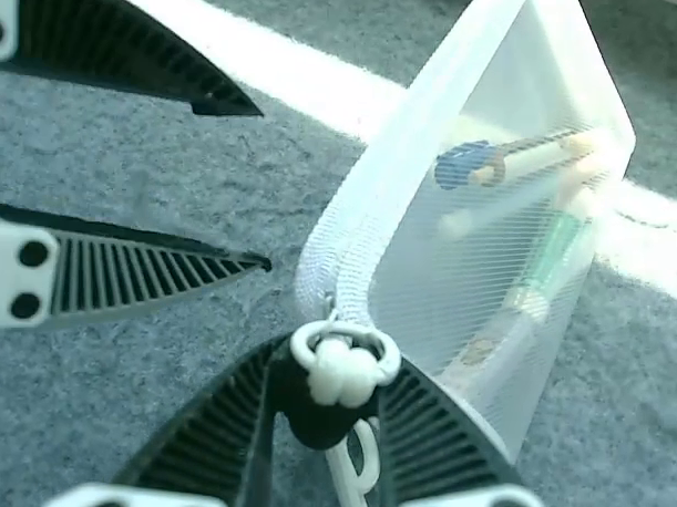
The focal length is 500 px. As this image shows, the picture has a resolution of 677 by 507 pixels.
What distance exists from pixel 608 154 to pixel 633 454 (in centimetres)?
14.9

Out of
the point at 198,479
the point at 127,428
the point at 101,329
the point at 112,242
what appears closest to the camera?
the point at 198,479

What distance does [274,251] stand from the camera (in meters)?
0.243

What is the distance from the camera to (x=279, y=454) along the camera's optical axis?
0.196 metres

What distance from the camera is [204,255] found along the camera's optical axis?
13.1cm

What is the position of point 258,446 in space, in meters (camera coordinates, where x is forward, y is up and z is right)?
(0.090, -0.034, -0.014)

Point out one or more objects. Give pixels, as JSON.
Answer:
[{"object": "translucent white mesh pouch", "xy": [494, 226]}]

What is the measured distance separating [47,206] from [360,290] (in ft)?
0.661

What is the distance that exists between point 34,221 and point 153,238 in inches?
1.07

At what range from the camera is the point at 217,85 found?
0.127 metres

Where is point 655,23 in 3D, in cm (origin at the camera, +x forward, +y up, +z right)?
(35.5, 16.8, 23.1)

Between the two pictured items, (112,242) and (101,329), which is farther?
(101,329)

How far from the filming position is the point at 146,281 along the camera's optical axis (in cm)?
12.0

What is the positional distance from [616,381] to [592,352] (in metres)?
0.015

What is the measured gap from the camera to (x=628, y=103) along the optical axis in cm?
30.9

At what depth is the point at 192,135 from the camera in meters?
0.281

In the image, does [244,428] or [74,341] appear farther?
[74,341]

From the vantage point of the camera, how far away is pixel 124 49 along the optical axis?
4.39 inches
